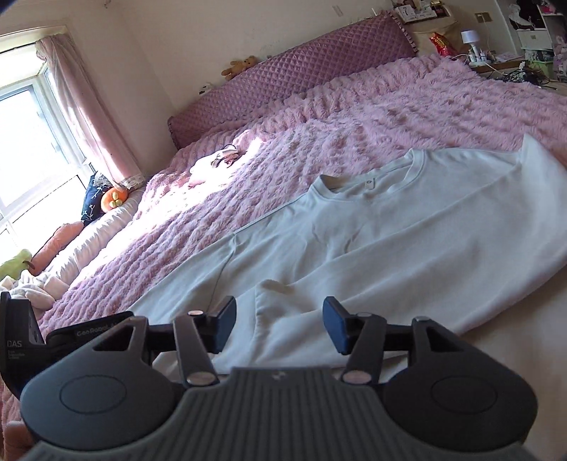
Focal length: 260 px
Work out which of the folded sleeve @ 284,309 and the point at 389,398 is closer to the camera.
point at 389,398
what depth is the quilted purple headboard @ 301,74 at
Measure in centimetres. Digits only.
166.4
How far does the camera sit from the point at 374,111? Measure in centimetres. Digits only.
93.6
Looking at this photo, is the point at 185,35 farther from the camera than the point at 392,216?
yep
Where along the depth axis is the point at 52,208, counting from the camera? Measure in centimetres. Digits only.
161.3
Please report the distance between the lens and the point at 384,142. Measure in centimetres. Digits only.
52.8
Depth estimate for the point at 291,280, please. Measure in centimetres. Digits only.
29.4
